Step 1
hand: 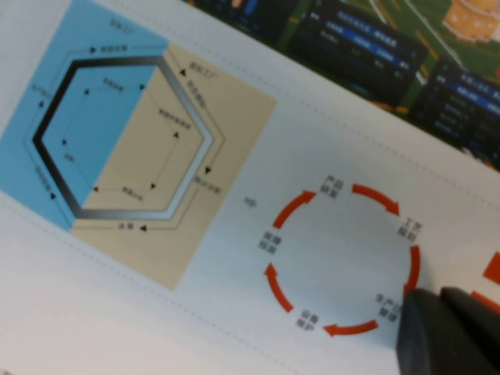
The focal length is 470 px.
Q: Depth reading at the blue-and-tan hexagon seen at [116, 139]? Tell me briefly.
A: Looks like 5.4 in.
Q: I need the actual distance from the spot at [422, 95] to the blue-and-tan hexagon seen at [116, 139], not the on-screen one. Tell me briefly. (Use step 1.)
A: ~3.4 in
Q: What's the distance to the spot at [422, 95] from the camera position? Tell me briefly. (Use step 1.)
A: Maybe 5.0 in.
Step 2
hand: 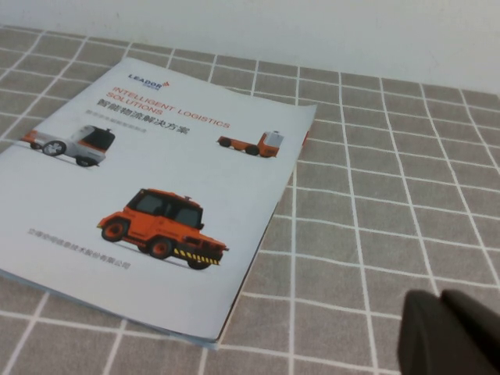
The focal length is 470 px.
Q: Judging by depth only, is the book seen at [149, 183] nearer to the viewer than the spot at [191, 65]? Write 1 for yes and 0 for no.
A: 1
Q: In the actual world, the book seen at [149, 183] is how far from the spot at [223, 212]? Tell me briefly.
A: I'd say 2.5 in.
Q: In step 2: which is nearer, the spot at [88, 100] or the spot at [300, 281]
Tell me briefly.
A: The closer one is the spot at [300, 281].
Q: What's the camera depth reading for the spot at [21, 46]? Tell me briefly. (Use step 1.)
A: Somewhere near 5.6 in.
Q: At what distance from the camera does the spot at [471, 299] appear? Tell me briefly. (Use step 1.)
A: The camera is 4.3 in from the spot at [471, 299].
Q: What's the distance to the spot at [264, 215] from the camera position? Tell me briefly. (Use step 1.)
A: The depth is 5.1 in.
